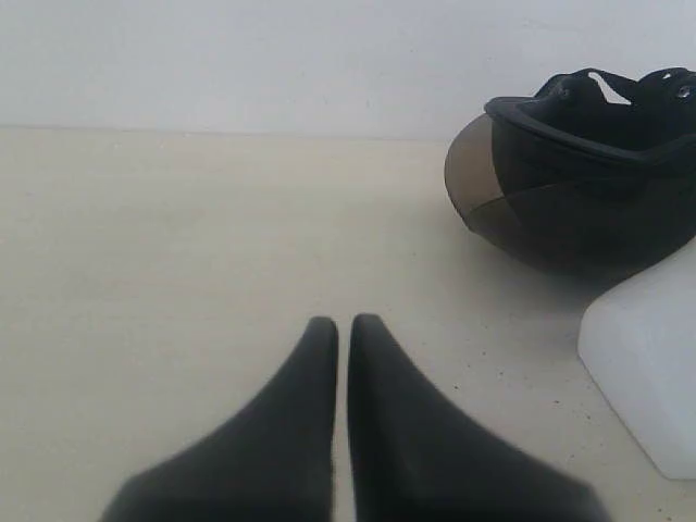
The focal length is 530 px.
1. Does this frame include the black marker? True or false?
False
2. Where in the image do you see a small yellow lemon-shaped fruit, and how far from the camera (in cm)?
I'd need a view that shows the small yellow lemon-shaped fruit, and this one doesn't.
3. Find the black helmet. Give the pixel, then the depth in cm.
[610, 206], 33 centimeters
